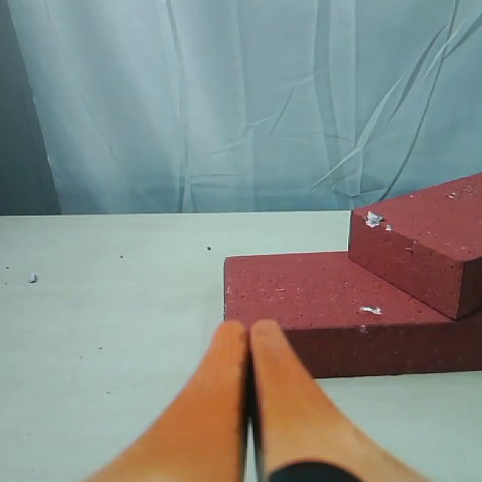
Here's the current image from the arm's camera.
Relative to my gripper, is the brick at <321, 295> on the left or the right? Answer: Right, as far as I can tell.
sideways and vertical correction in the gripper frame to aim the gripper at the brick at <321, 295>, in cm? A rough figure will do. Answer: The gripper should go 6 cm right and 13 cm down.
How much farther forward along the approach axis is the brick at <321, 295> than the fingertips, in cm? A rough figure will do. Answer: Estimated 28 cm.
